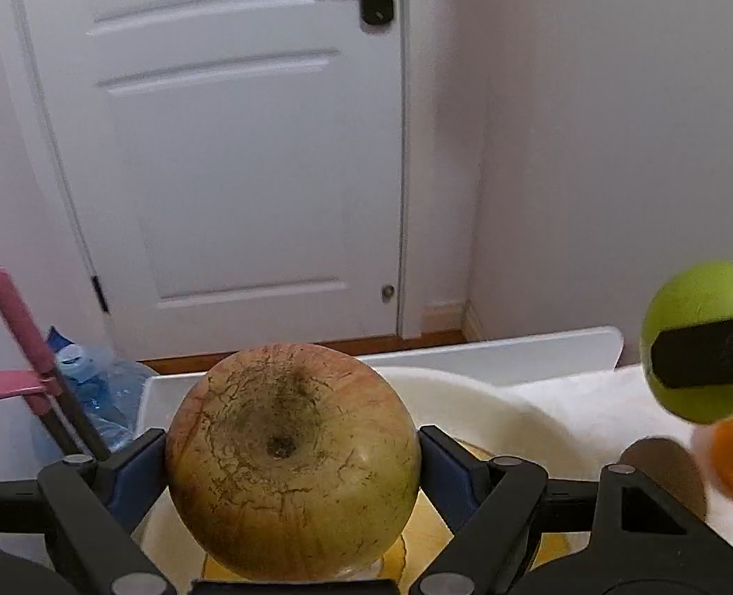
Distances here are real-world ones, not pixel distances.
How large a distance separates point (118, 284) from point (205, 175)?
0.38 meters

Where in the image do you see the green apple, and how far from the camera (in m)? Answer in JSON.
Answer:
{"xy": [706, 295], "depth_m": 0.148}

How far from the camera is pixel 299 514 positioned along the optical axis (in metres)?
0.11

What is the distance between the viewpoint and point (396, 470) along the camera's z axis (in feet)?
0.40

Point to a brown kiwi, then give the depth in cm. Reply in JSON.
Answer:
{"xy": [664, 466], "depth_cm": 21.3}

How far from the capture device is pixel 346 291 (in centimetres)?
135.9

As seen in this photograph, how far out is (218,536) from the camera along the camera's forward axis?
0.11 meters

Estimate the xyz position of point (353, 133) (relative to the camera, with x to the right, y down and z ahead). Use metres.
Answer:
(-0.022, -0.356, 1.100)

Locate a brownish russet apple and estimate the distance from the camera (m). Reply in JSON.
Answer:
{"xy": [293, 459], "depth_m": 0.117}

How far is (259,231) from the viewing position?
120.4cm

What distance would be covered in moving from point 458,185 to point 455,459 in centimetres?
116.8

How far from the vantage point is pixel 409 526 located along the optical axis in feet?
0.72

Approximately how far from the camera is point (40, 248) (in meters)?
1.00

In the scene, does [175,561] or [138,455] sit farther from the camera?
[175,561]

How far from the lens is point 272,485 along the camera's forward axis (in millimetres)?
113

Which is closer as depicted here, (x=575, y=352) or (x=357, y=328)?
(x=575, y=352)

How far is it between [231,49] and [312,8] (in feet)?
0.60

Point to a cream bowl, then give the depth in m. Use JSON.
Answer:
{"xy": [497, 414], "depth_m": 0.255}

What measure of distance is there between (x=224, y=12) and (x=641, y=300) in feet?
2.94

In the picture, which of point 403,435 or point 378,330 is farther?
point 378,330

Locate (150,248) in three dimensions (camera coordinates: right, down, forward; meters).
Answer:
(-0.512, -0.121, 1.170)
